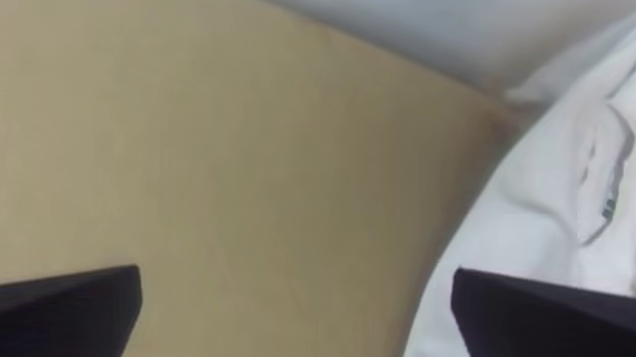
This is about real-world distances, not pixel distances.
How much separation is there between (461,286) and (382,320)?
23.6 centimetres

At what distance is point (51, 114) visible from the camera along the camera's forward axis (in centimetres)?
26.9

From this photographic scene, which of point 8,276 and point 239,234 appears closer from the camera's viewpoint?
point 8,276

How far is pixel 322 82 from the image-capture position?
439mm

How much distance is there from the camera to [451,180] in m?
0.475

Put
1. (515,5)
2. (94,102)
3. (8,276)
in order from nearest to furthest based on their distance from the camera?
(8,276)
(94,102)
(515,5)

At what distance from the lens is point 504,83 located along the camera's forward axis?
2.933 feet

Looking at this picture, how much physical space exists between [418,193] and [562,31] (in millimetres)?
554

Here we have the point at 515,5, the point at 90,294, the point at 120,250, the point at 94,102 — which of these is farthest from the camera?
the point at 515,5

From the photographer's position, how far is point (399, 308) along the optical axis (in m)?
0.346

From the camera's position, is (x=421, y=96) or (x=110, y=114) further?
(x=421, y=96)

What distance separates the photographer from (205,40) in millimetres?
382

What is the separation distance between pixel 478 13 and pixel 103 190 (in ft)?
2.106

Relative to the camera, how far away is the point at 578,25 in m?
0.792

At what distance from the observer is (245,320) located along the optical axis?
274mm

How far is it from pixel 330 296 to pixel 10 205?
190 mm

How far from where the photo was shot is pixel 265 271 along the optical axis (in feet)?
0.984

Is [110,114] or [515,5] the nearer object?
[110,114]

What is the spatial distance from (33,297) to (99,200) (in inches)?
8.20

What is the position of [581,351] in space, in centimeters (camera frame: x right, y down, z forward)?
(3.8, 2.5, 6.7)

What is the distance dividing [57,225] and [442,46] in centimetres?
67.6

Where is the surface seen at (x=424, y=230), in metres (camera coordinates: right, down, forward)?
(0.083, 0.041, 0.410)

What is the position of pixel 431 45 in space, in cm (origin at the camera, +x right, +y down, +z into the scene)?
(17.6, -20.2, 78.5)
